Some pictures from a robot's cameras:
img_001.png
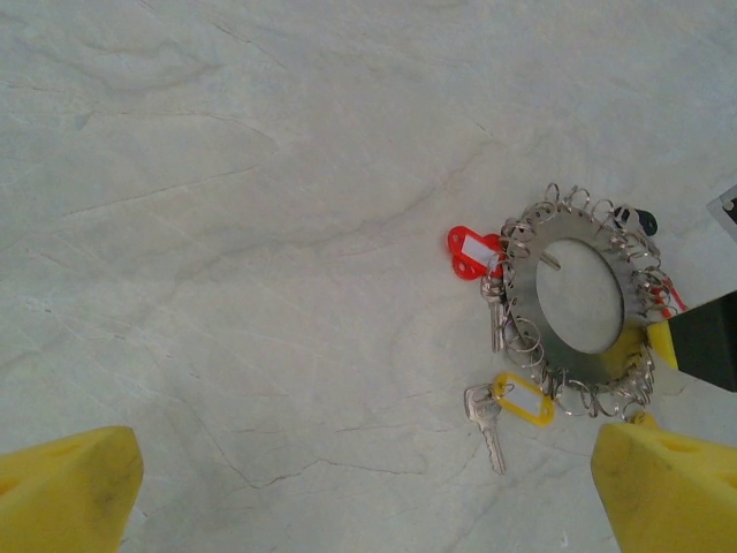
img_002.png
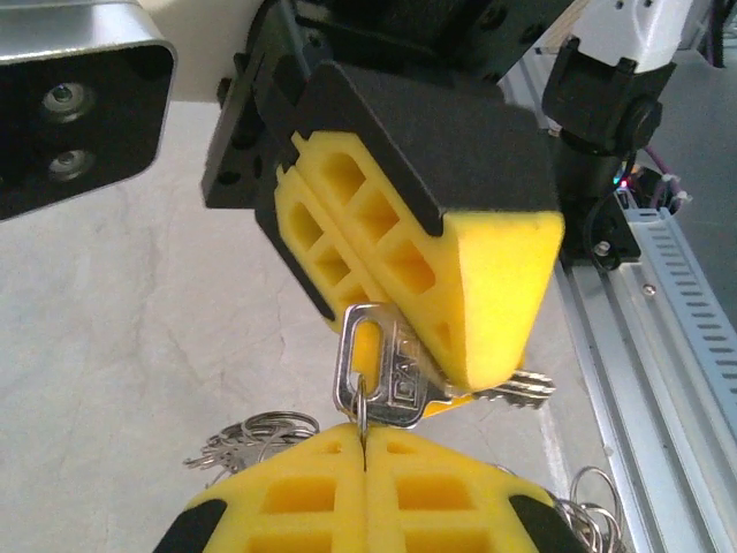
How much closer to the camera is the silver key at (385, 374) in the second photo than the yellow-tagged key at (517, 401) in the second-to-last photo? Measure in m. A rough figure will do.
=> 0.19
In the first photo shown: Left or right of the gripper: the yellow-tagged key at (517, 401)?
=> right
